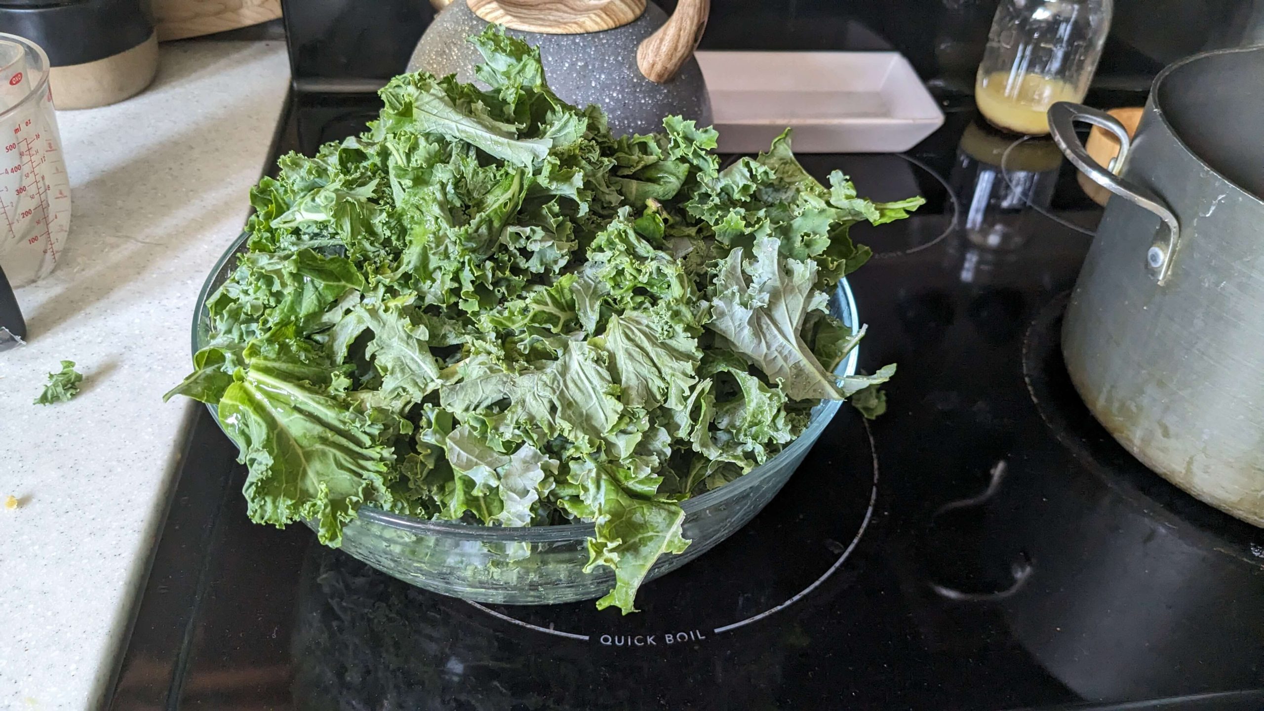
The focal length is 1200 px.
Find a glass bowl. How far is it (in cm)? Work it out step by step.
Location: (542, 547)
Edge pixels: (214, 410), (785, 481)
Size in the image = √((785 - 214)² + (481 - 410)²) = 575 px
Real size ≈ 21.9 cm
Distance from the camera = focal length · real size / size in the image = 1200 · 21.9 / 575 = 45.7 cm
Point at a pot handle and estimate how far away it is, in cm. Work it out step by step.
Location: (1113, 177)
Edge pixels: (1061, 101), (1170, 272)
Size in the image = √((1170 - 1061)² + (272 - 101)²) = 203 px
Real size ≈ 9.1 cm
Distance from the camera = focal length · real size / size in the image = 1200 · 9.1 / 203 = 53.8 cm
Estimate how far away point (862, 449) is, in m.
0.590
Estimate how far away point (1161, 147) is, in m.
0.531
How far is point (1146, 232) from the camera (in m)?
0.546
